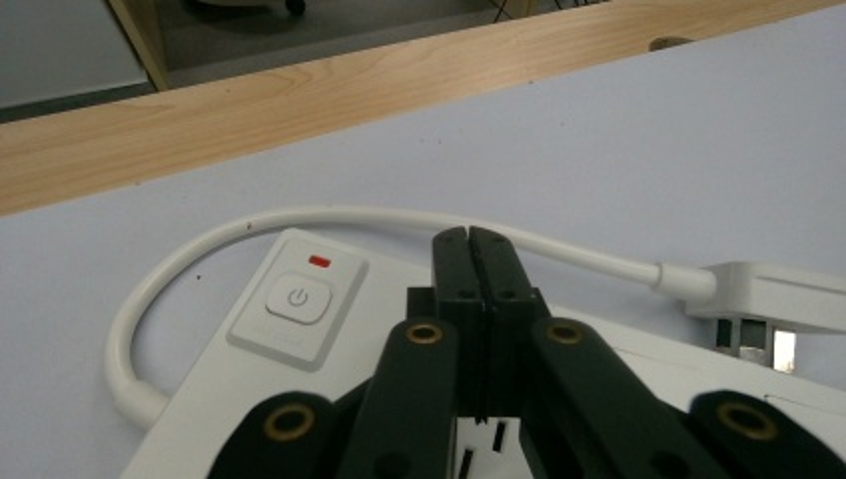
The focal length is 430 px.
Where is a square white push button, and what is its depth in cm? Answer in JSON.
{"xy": [298, 296], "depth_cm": 12.7}
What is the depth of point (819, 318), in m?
0.12
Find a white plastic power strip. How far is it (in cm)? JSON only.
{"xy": [272, 354], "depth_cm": 11.8}
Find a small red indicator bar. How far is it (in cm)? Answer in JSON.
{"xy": [322, 262], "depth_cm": 13.5}
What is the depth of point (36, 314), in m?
0.15
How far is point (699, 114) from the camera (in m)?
0.23
